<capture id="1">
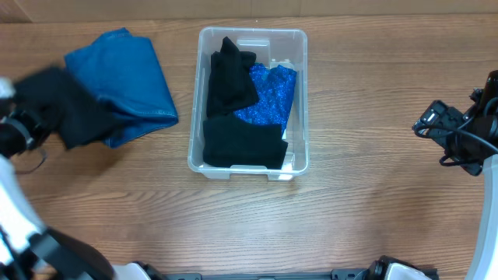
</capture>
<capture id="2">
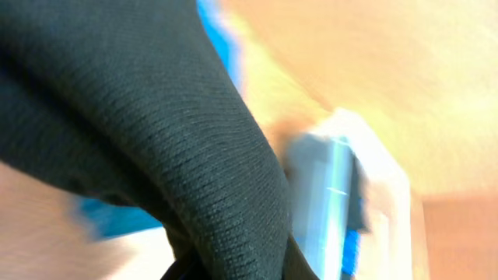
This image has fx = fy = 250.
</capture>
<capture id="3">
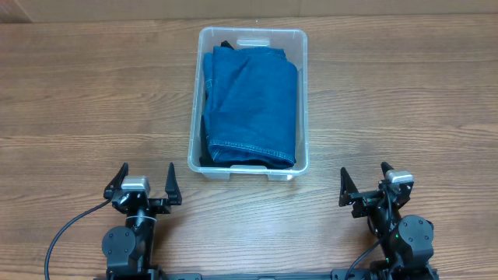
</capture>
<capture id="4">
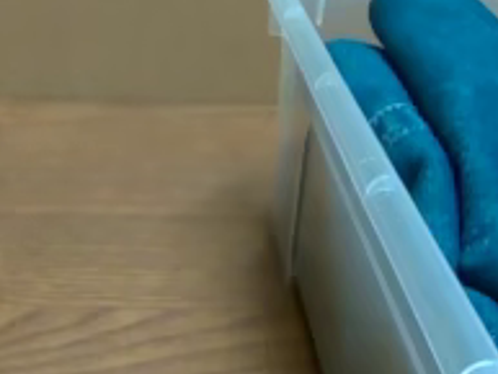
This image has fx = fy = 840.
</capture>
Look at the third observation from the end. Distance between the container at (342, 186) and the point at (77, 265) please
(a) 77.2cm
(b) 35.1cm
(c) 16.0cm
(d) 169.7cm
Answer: (b) 35.1cm
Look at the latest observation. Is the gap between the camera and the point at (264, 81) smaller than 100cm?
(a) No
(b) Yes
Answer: (b) Yes
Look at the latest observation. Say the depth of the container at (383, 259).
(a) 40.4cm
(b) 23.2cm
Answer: (b) 23.2cm
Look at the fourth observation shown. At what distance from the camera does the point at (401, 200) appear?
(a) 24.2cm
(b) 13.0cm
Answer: (a) 24.2cm
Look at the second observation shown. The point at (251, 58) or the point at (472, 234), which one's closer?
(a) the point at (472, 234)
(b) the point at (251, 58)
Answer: (b) the point at (251, 58)
